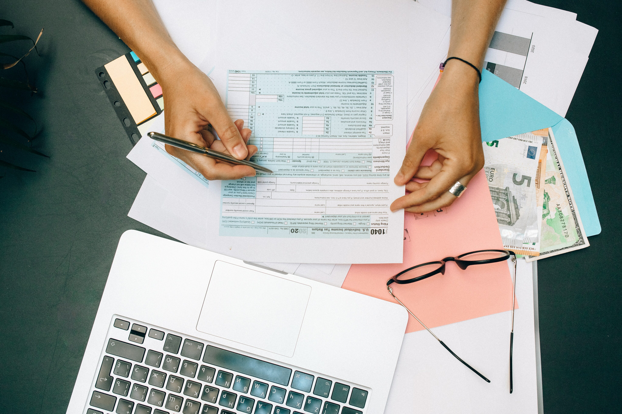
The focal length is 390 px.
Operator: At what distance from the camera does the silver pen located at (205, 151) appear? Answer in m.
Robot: 0.355 metres
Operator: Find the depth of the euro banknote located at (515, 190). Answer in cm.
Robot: 42.8 centimetres
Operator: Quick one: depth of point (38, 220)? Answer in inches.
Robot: 16.8 inches
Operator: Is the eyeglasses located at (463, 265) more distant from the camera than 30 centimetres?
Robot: Yes
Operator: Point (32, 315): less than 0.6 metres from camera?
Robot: Yes
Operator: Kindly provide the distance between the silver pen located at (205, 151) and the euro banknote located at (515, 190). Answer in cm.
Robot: 33.1 centimetres
